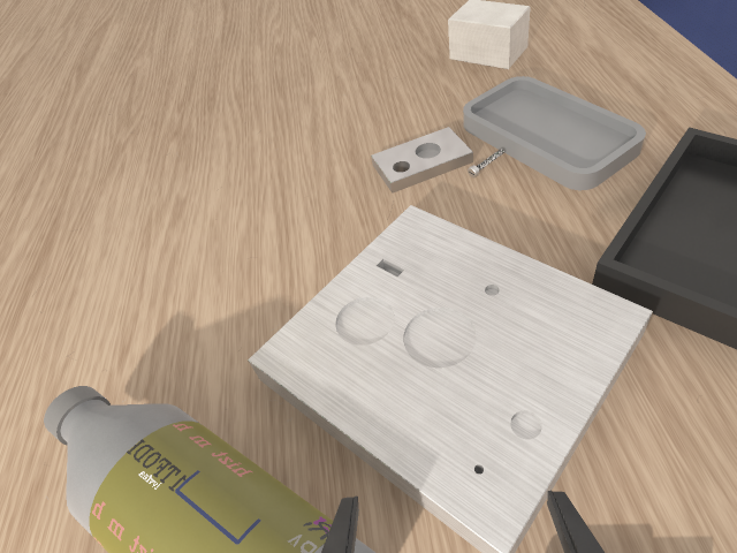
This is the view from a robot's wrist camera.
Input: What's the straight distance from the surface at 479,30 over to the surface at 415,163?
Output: 7.4 inches
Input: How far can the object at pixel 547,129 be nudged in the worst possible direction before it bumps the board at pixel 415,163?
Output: 0.7 inches
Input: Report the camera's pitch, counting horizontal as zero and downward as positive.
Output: 48°
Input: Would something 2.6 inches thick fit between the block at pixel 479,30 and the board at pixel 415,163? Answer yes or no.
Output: yes
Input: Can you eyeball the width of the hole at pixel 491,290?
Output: 0.4 inches
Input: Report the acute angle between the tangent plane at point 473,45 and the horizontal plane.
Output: 90°
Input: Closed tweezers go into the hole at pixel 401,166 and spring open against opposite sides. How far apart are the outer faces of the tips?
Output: 0.6 inches
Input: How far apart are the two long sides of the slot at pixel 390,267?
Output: 0.3 inches
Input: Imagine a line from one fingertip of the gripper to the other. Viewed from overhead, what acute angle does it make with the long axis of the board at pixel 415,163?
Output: 23°
